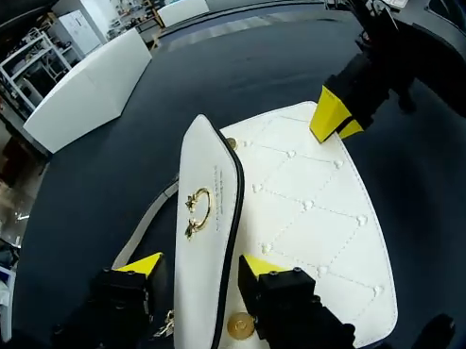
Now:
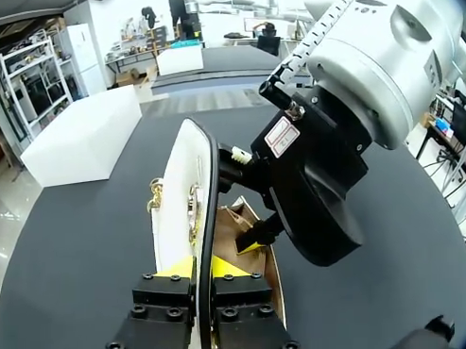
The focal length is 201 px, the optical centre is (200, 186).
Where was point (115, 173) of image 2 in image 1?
[128, 108]
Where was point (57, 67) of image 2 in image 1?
[59, 56]
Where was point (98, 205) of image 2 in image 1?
[110, 144]
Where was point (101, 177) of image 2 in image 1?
[112, 117]
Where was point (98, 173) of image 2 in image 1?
[109, 114]
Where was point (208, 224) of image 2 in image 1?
moved
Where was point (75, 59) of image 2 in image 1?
[76, 45]
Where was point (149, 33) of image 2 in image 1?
[146, 2]
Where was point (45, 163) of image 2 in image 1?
[50, 123]
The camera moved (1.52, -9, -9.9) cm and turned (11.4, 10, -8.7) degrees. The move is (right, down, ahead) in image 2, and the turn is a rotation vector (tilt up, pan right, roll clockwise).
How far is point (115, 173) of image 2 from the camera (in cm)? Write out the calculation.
In image 1: (128, 108)
Lens distortion: too large to triangulate
Estimated depth ≈ 52.1 cm
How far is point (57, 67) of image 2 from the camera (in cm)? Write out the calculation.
In image 1: (59, 56)
Lens distortion: too large to triangulate
Estimated depth ≈ 257.9 cm
